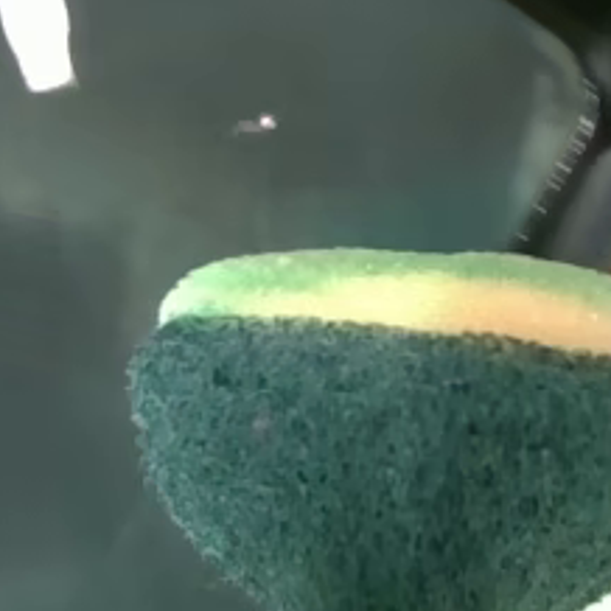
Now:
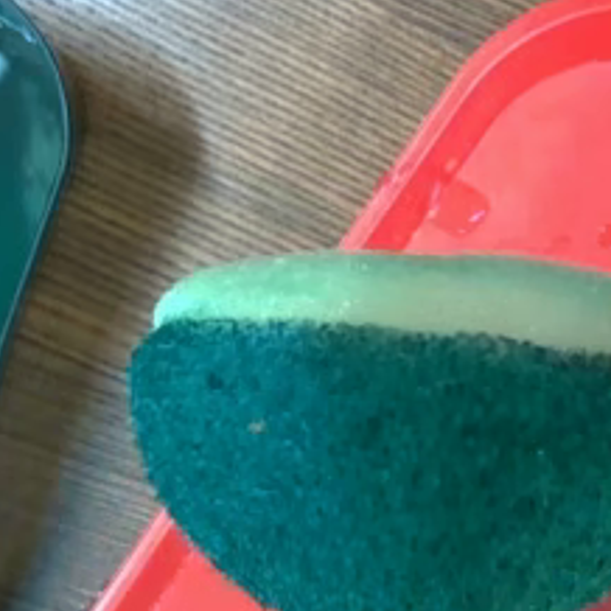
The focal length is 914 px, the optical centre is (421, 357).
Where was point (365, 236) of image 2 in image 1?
out of view
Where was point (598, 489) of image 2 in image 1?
on the gripper
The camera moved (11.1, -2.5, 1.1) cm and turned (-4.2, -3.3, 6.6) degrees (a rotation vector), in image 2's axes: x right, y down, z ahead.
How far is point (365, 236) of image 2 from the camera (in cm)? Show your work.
Same point in image 1: out of view, so can't triangulate
Estimated depth ≈ 19.7 cm
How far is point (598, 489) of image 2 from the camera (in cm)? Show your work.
Same point in image 1: it moves with the camera, so can't triangulate
Estimated depth ≈ 7.4 cm
